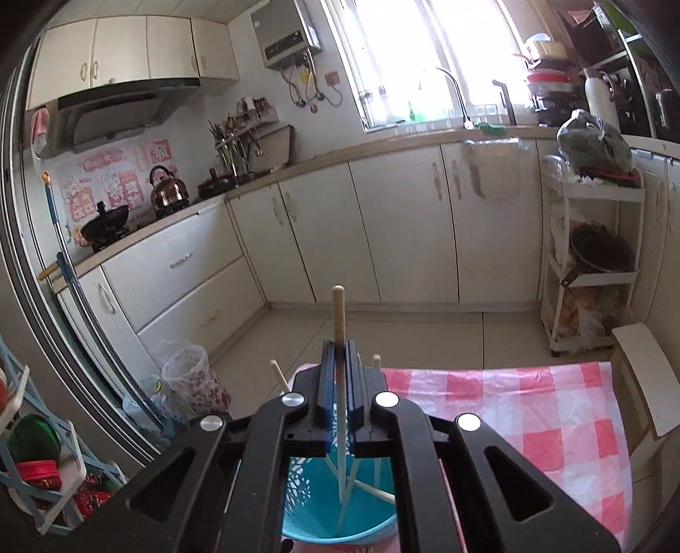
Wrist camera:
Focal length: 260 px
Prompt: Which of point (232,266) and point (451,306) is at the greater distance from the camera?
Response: The farther one is point (232,266).

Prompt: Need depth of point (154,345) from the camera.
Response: 0.914 metres from the camera.

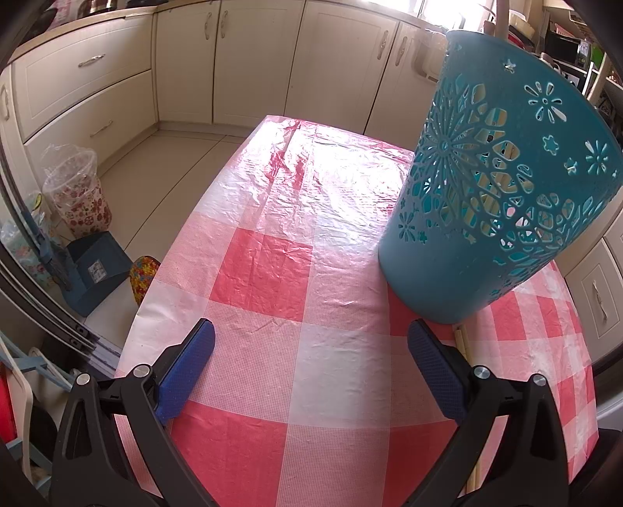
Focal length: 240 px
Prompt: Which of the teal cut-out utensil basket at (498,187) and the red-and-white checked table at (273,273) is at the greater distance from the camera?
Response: The farther one is the red-and-white checked table.

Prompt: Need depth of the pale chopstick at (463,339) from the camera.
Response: 0.140 metres from the camera.

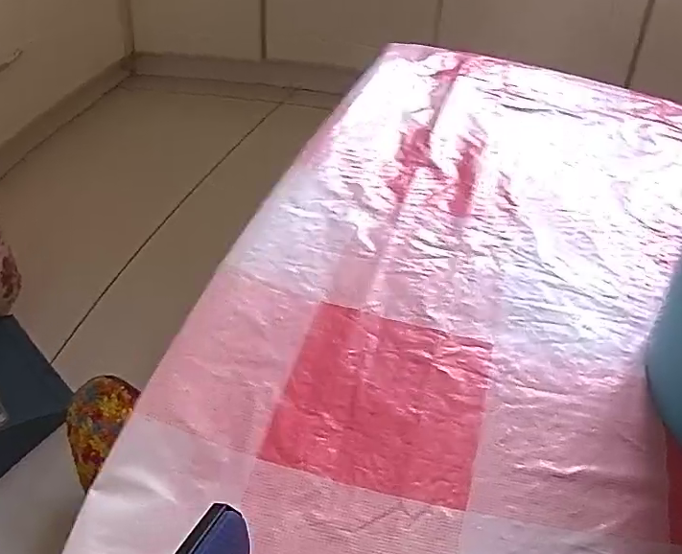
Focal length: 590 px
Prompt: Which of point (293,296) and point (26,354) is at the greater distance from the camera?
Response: The farther one is point (26,354).

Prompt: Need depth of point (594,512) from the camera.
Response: 0.131 metres from the camera.

